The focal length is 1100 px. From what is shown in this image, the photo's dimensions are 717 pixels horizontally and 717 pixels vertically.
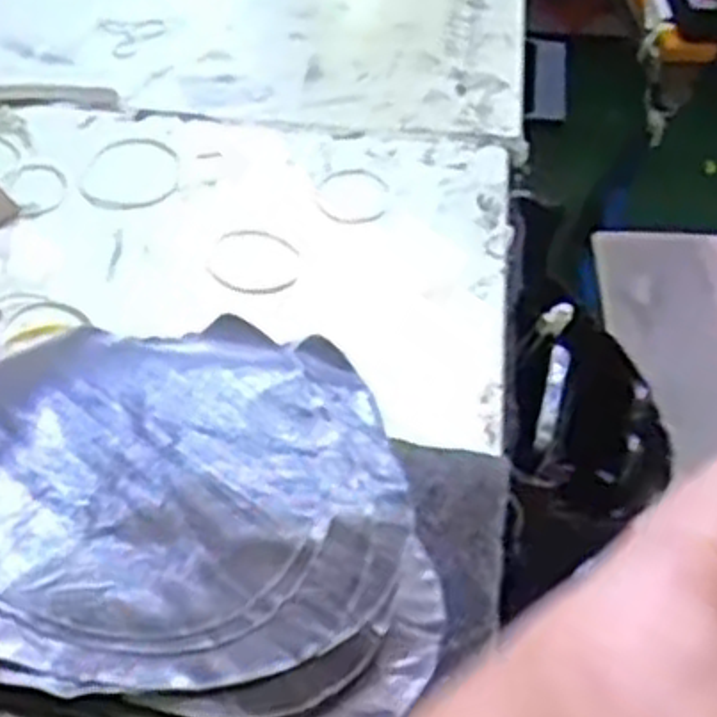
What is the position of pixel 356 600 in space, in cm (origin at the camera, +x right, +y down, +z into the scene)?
(-0.1, 8.4, 39.0)

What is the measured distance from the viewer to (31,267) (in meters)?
0.56

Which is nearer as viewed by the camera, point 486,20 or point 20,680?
point 20,680

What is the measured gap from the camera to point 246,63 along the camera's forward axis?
72.3 centimetres

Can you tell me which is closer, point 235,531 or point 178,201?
point 235,531

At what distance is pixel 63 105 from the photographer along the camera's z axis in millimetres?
657

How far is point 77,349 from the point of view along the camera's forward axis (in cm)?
46.7

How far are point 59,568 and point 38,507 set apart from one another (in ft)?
0.09

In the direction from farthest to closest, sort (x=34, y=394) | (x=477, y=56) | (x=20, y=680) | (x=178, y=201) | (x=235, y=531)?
(x=477, y=56), (x=178, y=201), (x=34, y=394), (x=235, y=531), (x=20, y=680)

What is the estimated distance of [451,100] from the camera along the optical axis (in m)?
0.70

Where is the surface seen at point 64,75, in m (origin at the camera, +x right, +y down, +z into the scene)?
(-0.194, -0.187, 0.706)

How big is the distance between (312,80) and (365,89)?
0.04 metres

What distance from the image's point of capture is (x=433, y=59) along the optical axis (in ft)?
2.41

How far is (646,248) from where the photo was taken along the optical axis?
3.435ft

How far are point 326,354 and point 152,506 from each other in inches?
4.63

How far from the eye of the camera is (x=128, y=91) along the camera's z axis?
695 millimetres

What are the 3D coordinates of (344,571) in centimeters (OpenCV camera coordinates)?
(-0.5, 7.5, 39.4)

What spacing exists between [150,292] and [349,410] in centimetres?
15.8

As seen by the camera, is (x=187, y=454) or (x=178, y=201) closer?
(x=187, y=454)

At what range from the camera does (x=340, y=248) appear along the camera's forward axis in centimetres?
58.0

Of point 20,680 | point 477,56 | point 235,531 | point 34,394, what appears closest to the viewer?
point 20,680

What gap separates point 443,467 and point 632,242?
64.9 cm

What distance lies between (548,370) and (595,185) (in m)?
1.09
